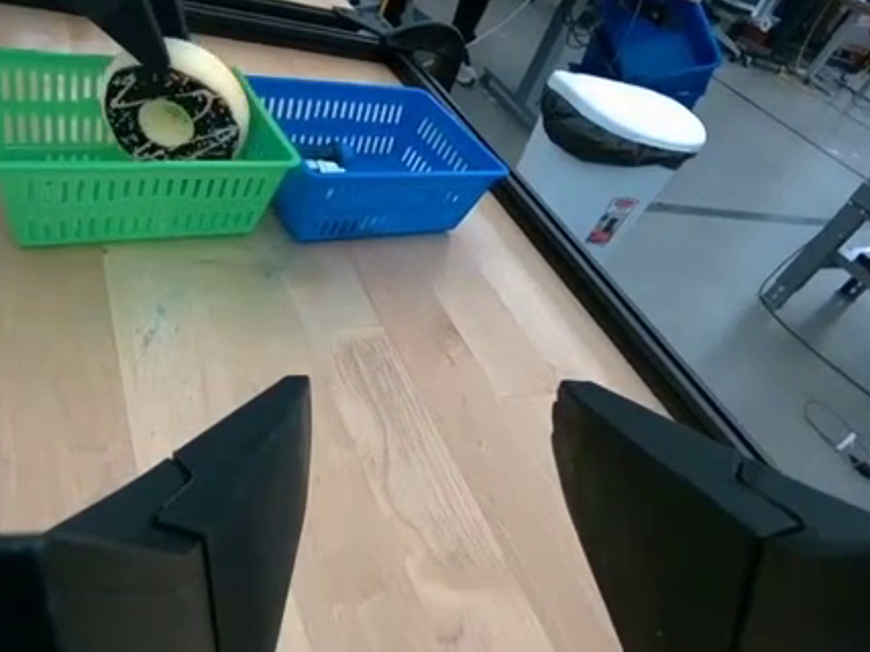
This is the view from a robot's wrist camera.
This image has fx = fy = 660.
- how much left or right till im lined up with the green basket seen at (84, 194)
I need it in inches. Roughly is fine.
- Approximately 6 inches left.
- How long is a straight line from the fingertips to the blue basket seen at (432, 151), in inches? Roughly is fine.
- It measures 16 inches.
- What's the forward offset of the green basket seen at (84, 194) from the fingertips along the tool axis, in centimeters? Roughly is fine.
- The green basket seen at (84, 194): 21 centimeters.
